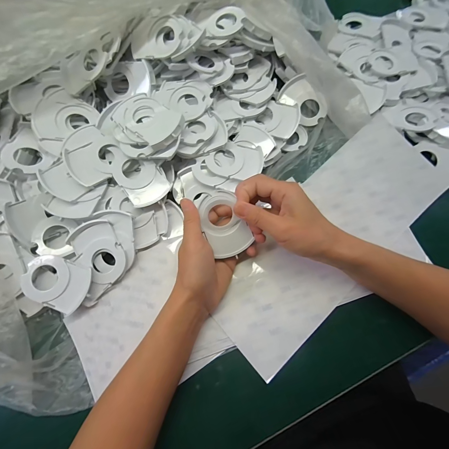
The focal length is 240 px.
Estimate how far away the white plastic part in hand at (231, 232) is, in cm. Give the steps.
Edge pixels: (207, 195), (235, 256)
Physical span: about 7.7 cm
Apparent span = sqrt((235 - 207)^2 + (256 - 195)^2) = 67 px
Distance from the camera = focal length * physical span / apparent span = 240 * 7.7 / 67 = 27.6 cm
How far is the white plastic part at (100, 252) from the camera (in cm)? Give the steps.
Edge pixels: (83, 223), (112, 283)
Physical span: about 8.3 cm
Apparent span = sqrt((112 - 83)^2 + (283 - 223)^2) = 67 px
Distance from the camera = focal length * physical span / apparent span = 240 * 8.3 / 67 = 29.7 cm
